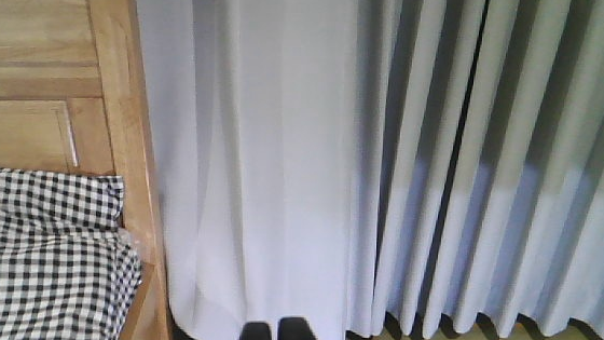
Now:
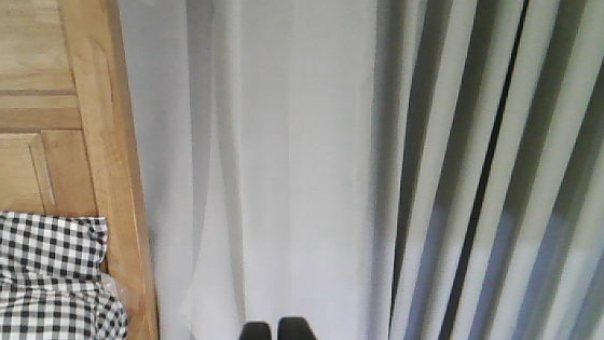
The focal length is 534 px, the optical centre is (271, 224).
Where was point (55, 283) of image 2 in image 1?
[79, 231]
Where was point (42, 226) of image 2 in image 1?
[67, 183]
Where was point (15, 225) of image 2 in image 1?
[44, 181]
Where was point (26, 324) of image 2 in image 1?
[58, 259]
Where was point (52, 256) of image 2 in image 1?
[76, 208]
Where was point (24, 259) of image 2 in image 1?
[52, 211]
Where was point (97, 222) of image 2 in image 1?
[115, 181]
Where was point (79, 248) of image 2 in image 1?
[99, 203]
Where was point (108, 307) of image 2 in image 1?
[125, 253]
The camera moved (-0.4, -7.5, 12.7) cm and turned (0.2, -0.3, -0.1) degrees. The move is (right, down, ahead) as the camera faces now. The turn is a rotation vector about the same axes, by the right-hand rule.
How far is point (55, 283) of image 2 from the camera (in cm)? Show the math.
Match in image 1: (79, 231)
Lens distortion: small
Corrected for the turn = (79, 231) rotated by (-0.2, 0.3, 0.1) degrees = (82, 233)
Shift in y = 233 − 283 = -50 px
Pixels from centre = 233 − 224 = 9 px
Depth = (focal length × move down − pixels from centre × move ahead) / shift = (534 × (-7.5) − 9 × 12.7) / (-50) = (-4005 − 114.3) / (-50) = -4119.3 / (-50) = 82.4 cm
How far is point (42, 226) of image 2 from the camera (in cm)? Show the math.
Match in image 1: (67, 183)
Lens distortion: small
Corrected for the turn = (67, 183) rotated by (-0.2, 0.3, 0.1) degrees = (70, 185)
Shift in y = 185 − 226 = -41 px
Pixels from centre = 185 − 224 = -39 px
Depth = (focal length × move down − pixels from centre × move ahead) / shift = (534 × (-7.5) − (-39) × 12.7) / (-41) = (-4005 − (-495.3)) / (-41) = -3509.7 / (-41) = 85.6 cm
